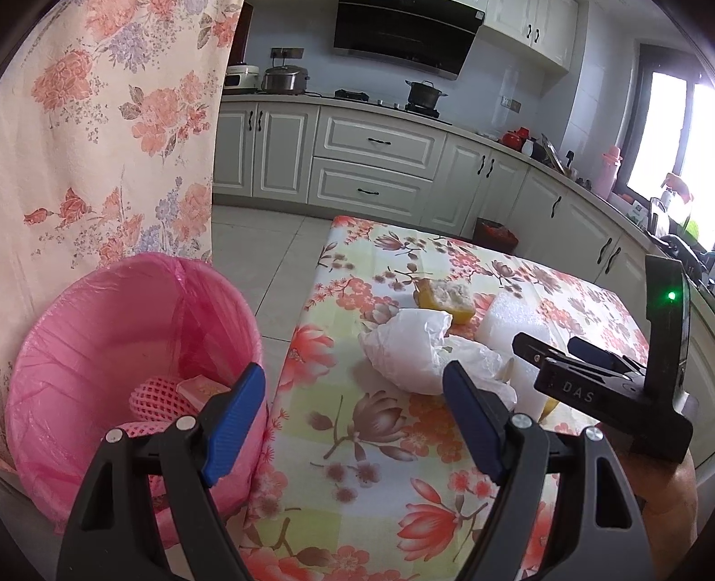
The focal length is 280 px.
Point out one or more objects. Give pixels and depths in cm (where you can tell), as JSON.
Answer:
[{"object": "pink bin liner", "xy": [108, 341]}, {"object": "window", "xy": [667, 146]}, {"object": "crumpled plastic bag", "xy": [410, 354], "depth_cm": 20.8}]

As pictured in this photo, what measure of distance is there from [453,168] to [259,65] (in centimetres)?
162.3

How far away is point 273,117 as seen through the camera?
1338 millimetres

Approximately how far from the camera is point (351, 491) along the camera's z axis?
0.166 metres

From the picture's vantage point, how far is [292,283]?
1.252 metres

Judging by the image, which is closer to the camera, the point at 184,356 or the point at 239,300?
the point at 239,300

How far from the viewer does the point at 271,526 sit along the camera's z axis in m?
0.134

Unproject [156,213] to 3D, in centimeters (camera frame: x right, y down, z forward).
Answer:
(-32.9, -12.9, 35.9)

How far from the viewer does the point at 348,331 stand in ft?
0.945

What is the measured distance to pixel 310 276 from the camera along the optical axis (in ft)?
4.307

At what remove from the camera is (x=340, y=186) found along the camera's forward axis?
160.0cm

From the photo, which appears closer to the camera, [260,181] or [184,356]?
[184,356]

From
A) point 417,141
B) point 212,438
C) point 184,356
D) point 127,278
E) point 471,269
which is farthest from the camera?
point 417,141

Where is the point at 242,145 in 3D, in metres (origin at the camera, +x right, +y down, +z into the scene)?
(-0.702, -0.894, 1.443)

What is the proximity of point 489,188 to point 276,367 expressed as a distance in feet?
5.090

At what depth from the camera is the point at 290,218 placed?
1.704 m

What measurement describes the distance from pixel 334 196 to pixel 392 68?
107.2cm

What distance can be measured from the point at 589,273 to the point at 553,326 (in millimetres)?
864
